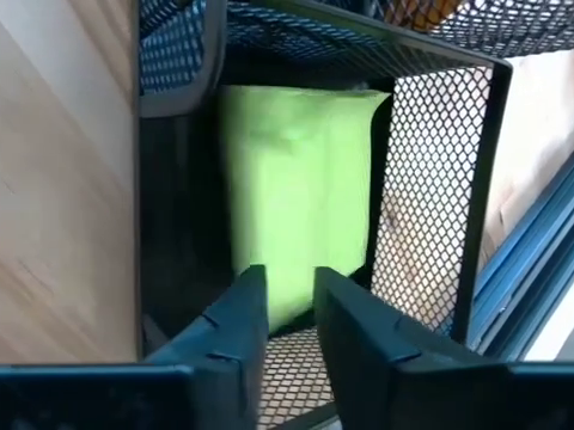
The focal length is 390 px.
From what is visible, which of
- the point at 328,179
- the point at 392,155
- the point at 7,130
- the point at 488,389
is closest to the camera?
the point at 488,389

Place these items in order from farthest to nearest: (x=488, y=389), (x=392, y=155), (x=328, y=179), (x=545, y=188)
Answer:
(x=545, y=188) → (x=392, y=155) → (x=328, y=179) → (x=488, y=389)

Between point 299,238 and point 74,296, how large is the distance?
78 mm

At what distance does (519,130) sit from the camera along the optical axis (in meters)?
0.244

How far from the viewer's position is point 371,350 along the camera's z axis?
0.067m

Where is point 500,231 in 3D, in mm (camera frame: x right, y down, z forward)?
(134, 10, 254)

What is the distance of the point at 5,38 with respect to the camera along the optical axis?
0.285 ft

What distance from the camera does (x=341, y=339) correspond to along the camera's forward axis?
81 mm

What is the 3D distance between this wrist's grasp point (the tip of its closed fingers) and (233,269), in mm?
37

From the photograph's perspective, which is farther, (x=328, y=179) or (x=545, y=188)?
(x=545, y=188)

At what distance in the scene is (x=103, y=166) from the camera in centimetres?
10.6

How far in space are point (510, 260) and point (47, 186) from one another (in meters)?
0.265

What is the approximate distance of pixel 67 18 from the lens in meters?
0.094

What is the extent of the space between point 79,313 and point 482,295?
0.756 feet

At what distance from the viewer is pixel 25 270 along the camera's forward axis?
0.099m

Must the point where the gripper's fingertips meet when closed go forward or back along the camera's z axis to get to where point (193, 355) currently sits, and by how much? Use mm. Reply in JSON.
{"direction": "back", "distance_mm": 51}

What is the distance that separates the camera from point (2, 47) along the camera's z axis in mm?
87

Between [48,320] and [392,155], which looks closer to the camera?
[48,320]

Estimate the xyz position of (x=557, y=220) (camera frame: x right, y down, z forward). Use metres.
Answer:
(0.185, 0.004, 0.280)

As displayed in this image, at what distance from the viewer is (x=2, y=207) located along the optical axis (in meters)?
0.093

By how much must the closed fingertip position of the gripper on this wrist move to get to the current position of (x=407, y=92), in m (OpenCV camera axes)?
(0.046, -0.069, 0.053)

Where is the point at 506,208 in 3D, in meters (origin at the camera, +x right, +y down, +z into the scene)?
(0.137, -0.004, 0.254)

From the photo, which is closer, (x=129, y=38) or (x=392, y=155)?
(x=129, y=38)

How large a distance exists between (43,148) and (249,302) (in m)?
0.068

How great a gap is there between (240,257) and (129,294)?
39mm

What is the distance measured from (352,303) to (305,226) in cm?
6.7

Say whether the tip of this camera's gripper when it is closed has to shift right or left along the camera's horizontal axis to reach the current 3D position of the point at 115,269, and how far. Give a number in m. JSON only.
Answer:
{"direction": "left", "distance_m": 0.054}
